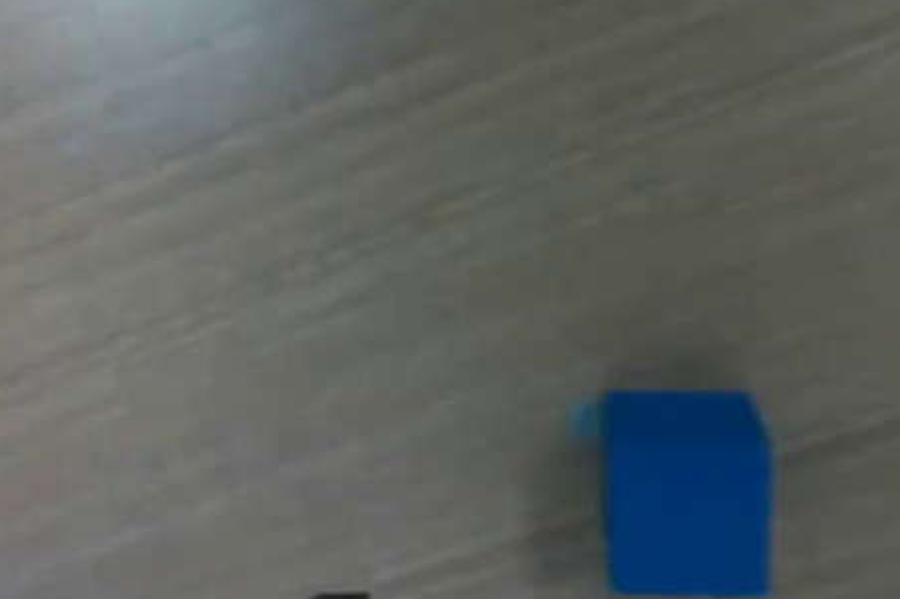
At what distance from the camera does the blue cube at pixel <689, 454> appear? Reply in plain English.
Looking through the camera, the blue cube at pixel <689, 454> is about 193 millimetres away.
